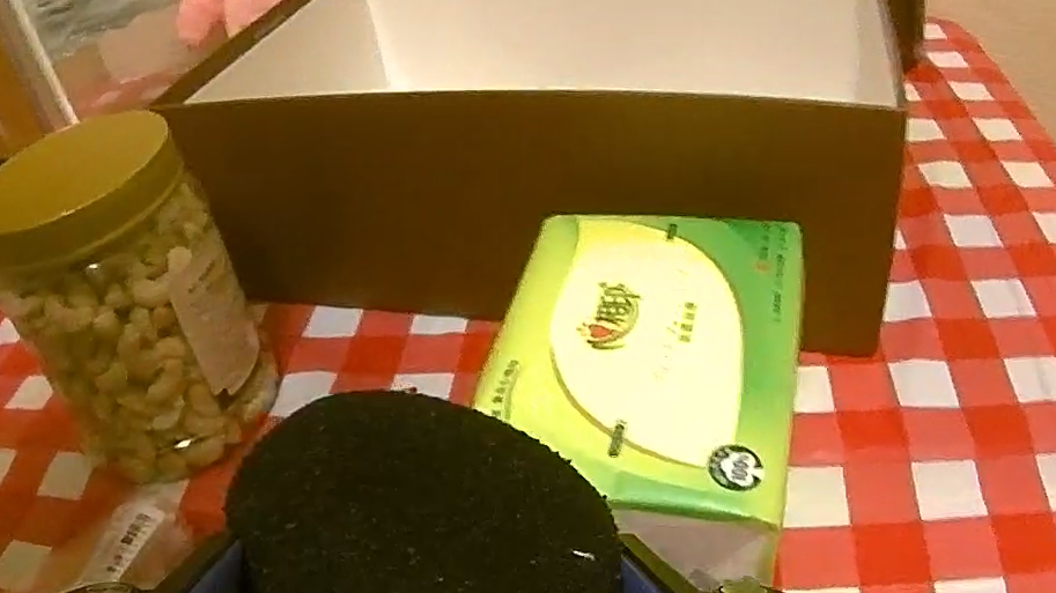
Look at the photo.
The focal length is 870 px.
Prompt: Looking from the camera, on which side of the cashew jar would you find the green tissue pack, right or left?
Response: Right.

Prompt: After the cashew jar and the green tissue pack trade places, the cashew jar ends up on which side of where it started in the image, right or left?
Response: Right.

